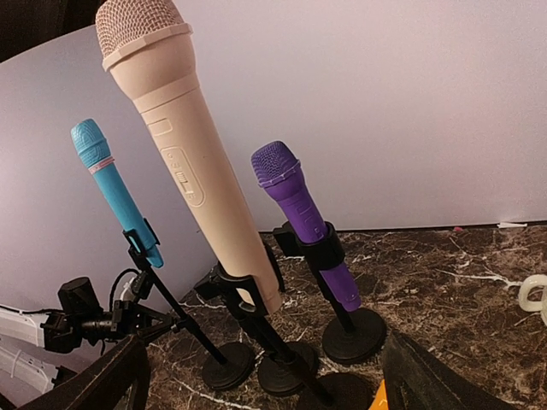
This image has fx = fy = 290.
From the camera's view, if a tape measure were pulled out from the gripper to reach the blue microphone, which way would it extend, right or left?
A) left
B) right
A)
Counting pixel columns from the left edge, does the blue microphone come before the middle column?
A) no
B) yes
B)
